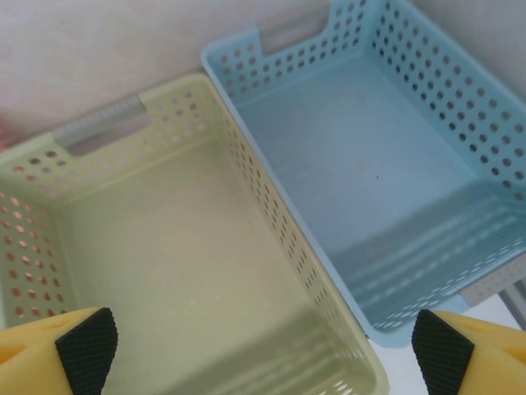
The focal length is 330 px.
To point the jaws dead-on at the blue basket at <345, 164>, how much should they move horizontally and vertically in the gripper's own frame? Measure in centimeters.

Go 8.4 centimeters to the right and 4.3 centimeters down.

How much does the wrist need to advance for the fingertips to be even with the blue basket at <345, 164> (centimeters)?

25.3 centimeters from the fingertips.

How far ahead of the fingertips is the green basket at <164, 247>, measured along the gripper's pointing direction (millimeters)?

Approximately 192 millimeters.

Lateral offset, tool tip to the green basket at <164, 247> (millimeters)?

Roughly 97 millimeters to the left.

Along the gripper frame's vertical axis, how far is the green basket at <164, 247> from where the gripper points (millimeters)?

It's 105 millimeters down.

